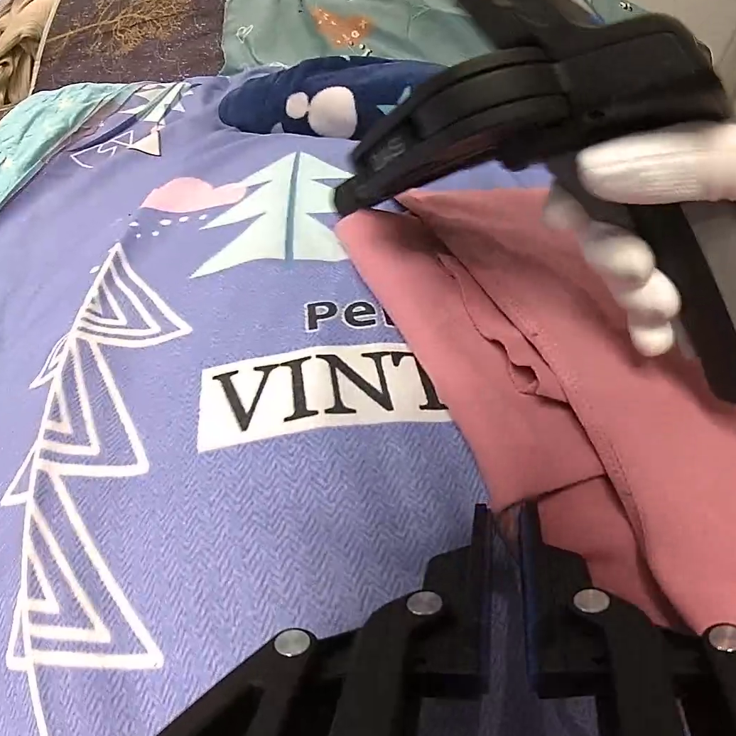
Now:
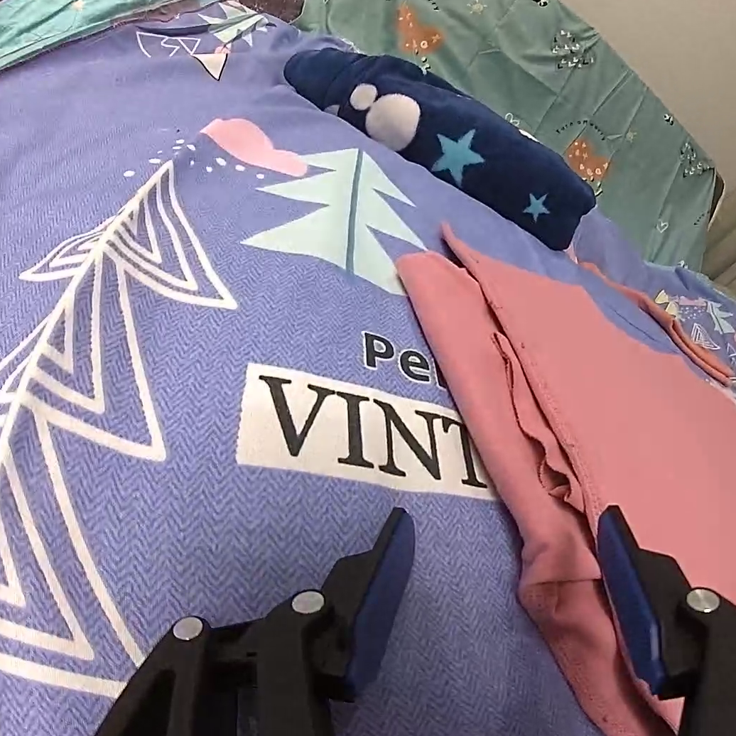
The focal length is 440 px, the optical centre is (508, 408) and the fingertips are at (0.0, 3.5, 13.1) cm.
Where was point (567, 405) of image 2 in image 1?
[525, 294]
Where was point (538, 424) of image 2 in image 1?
[498, 324]
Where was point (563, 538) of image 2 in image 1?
[546, 439]
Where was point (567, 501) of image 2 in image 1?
[542, 395]
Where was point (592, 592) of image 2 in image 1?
[595, 492]
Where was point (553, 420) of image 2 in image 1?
[511, 314]
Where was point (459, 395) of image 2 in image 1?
[406, 326]
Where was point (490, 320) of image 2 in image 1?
[435, 247]
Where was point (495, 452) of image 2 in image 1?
[448, 367]
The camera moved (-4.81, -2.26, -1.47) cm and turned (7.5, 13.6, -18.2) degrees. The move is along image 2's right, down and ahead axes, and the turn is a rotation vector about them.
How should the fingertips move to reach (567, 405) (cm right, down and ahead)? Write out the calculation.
Same point in image 1: (525, 294)
Lens distortion: small
Without the rotation = (525, 294) rotated by (-7.5, -13.6, 18.2) degrees = (448, 347)
Disparity in x = 448 - 567 = -119 px
Pixels from centre = 448 - 508 = -60 px
Depth = (focal length · move right - pixels from centre · move ahead) / disparity = (440 · (-4.81) - (-60) · (-1.47)) / (-119) = (-2116.4 - 88.2) / (-119) = -2204.6 / (-119) = 18.5 cm
Right of the camera = (x - centre x) · depth / focal length = (567 - 508) · 18.5 / 440 = 2.5 cm
Down from the camera = (y - centre y) · depth / focal length = (405 - 408) · 18.5 / 440 = -0.1 cm
From the fingertips = (right, down, depth) - fingertips = (2.5, -0.1, 18.5) - (0.0, 3.5, 13.1) = (2.5, -3.6, 5.4) cm
Between the fingers? no
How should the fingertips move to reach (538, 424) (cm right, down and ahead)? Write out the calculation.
Same point in image 1: (498, 324)
Lens distortion: small
Without the rotation = (498, 324) rotated by (-7.5, -13.6, 18.2) degrees = (412, 365)
Disparity in x = 412 - 538 = -126 px
Pixels from centre = 412 - 508 = -96 px
Depth = (focal length · move right - pixels from centre · move ahead) / disparity = (440 · (-4.81) - (-96) · (-1.47)) / (-126) = (-2116.4 - 141.12) / (-126) = -2257.52 / (-126) = 17.9 cm
Right of the camera = (x - centre x) · depth / focal length = (538 - 508) · 17.9 / 440 = 1.2 cm
Down from the camera = (y - centre y) · depth / focal length = (424 - 408) · 17.9 / 440 = 0.7 cm
From the fingertips = (right, down, depth) - fingertips = (1.2, 0.7, 17.9) - (0.0, 3.5, 13.1) = (1.2, -2.8, 4.8) cm
Between the fingers? no
